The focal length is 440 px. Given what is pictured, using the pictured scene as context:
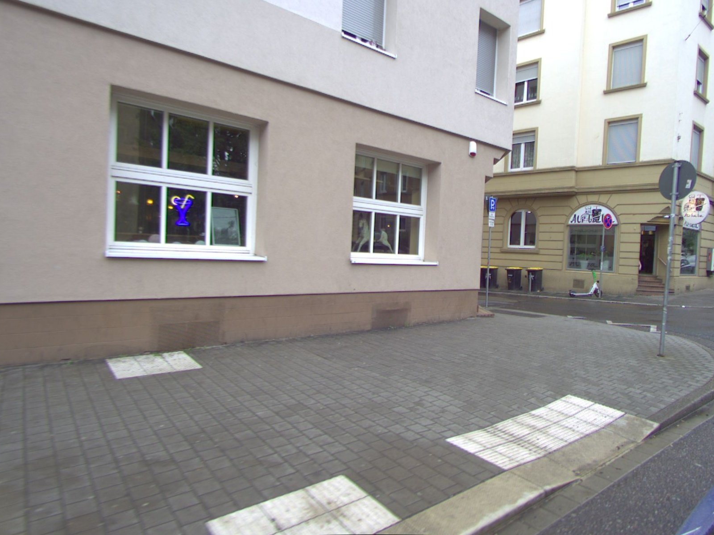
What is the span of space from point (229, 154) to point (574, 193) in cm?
1675

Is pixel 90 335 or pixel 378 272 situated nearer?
pixel 90 335

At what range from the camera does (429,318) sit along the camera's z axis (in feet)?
29.5

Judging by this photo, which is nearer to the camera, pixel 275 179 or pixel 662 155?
pixel 275 179

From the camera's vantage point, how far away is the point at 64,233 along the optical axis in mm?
5331

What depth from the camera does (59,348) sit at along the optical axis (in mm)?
5367

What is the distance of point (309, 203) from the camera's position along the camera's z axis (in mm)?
7216

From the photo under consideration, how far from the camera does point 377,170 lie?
8.58 metres

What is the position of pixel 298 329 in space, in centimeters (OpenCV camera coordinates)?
(-95, 97, 722)

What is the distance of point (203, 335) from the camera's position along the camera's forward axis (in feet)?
21.1

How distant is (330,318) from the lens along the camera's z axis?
298 inches

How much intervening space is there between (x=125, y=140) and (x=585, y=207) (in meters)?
18.6

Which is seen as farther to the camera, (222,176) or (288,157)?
(222,176)

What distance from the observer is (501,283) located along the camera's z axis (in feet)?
72.4

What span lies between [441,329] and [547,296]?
1173 centimetres

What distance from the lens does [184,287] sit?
242 inches

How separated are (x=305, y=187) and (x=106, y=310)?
10.6ft

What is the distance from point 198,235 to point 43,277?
212cm

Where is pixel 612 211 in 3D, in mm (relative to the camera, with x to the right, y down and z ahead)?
(10967, -2296, 18511)

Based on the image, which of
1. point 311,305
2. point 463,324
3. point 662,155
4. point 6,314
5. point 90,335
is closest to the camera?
point 6,314

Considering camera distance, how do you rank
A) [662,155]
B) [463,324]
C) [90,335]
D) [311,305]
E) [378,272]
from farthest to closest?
[662,155] → [463,324] → [378,272] → [311,305] → [90,335]

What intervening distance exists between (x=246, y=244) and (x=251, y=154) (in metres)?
1.37

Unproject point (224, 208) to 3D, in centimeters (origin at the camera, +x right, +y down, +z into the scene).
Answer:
(-202, -87, 686)
